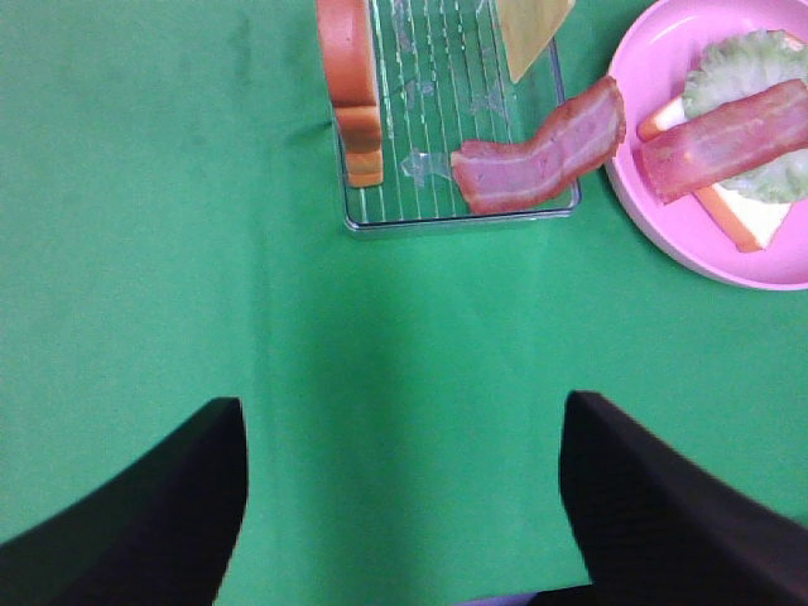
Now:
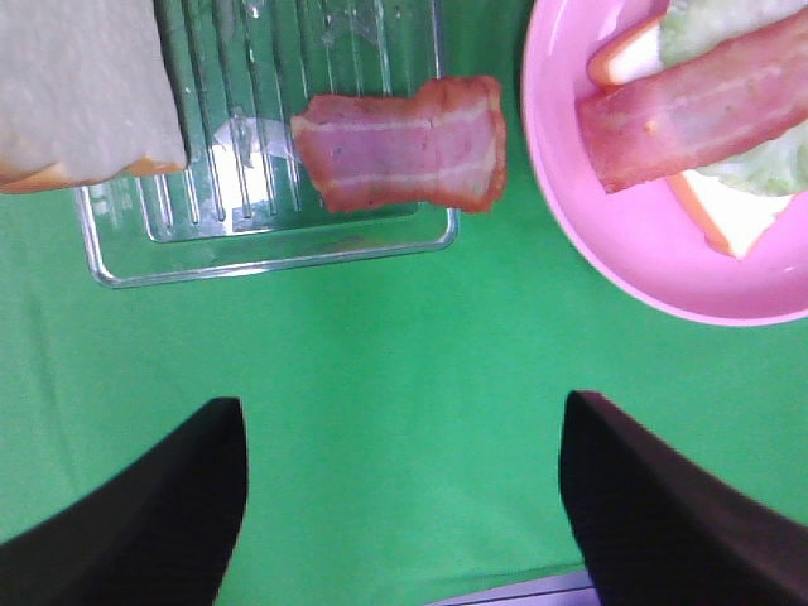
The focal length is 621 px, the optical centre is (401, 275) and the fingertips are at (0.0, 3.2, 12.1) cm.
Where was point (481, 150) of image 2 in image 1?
[604, 123]
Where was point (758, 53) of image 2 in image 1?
[746, 111]
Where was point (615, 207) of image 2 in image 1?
[668, 216]
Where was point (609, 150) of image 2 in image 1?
[662, 173]
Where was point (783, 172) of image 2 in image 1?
[780, 186]
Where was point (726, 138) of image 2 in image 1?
[738, 161]
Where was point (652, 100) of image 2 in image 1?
[686, 138]
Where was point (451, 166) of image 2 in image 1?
[575, 152]
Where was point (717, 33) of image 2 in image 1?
[718, 101]
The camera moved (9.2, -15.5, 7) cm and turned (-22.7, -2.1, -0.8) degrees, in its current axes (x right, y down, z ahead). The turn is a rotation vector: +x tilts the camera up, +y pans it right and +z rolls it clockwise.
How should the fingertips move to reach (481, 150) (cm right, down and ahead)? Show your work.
Same point in image 1: (604, 123)
Lens distortion: small
Without the rotation = (604, 123) rotated by (22.7, 2.1, 0.8) degrees = (680, -185)
Parallax in y = -185 - 150 = -335 px
Pixels from centre = -185 - 275 = -460 px
Depth = (focal length · move down - pixels from centre · move ahead) / parallax = (621 · (-15.5) - (-460) · 7) / (-335) = (-9625.5 - (-3220)) / (-335) = -6405.5 / (-335) = 19.1 cm
Right of the camera = (x - centre x) · depth / focal length = (481 - 401) · 19.1 / 621 = 2.5 cm
Down from the camera = (y - centre y) · depth / focal length = (150 - 275) · 19.1 / 621 = -3.8 cm
From the fingertips = (right, down, depth) - fingertips = (2.5, -3.8, 19.1) - (0.0, 3.2, 12.1) = (2.5, -7.0, 7.0) cm
If I closed now, would that point be between the fingertips? no
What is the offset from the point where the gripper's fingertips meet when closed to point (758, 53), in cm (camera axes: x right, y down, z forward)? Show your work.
Same point in image 1: (746, 111)
Lens distortion: small
Without the rotation = (746, 111) rotated by (22.7, 2.1, 0.8) degrees = (862, -203)
Parallax in y = -203 - 53 = -256 px
Pixels from centre = -203 - 275 = -478 px
Depth = (focal length · move down - pixels from centre · move ahead) / parallax = (621 · (-15.5) - (-478) · 7) / (-256) = (-9625.5 - (-3346)) / (-256) = -6279.5 / (-256) = 24.5 cm
Right of the camera ≈ 13.9 cm
Down from the camera ≈ -8.6 cm
From the fingertips = (right, down, depth) - fingertips = (13.9, -8.6, 24.5) - (0.0, 3.2, 12.1) = (13.9, -11.8, 12.4) cm
If I closed now, would that point be between the fingertips? no
